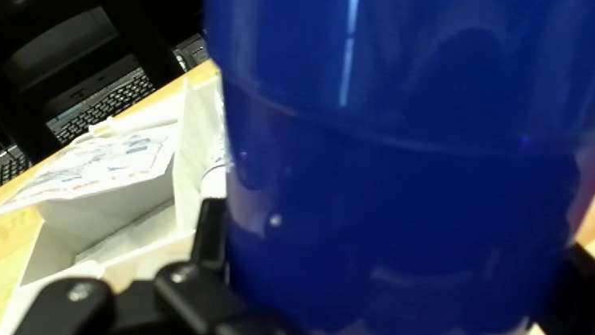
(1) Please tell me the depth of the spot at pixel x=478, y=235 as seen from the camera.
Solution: 10.0 centimetres.
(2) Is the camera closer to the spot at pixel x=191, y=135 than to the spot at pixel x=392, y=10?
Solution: No.
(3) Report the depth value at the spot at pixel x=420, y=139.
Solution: 8.7 centimetres.
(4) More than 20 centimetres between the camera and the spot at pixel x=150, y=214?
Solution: Yes.
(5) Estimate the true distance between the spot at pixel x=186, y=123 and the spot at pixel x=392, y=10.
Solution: 30.9 centimetres.
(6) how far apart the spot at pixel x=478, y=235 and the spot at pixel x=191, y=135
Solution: 28.8 centimetres.
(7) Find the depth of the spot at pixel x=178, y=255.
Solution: 29.6 centimetres.
